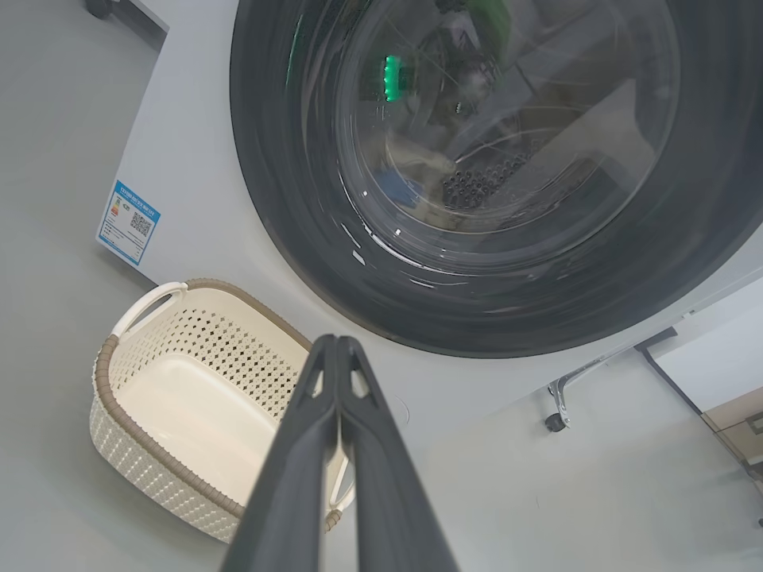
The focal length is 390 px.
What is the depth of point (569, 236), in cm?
37.4
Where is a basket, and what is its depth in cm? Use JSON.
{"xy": [198, 366], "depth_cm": 51.8}
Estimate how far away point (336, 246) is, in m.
0.402
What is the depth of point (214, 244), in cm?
46.1
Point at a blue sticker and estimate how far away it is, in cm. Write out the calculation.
Location: (130, 215)
Opposite edges: (105, 213), (152, 233)
Apparent size = sqrt((152 - 105)**2 + (233 - 213)**2) = 51 px
Real size ~ 6.2 cm
Depth = focal length * real size / apparent size = 390 * 6.2 / 51 = 47.4 cm
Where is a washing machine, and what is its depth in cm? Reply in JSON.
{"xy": [413, 225], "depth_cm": 41.7}
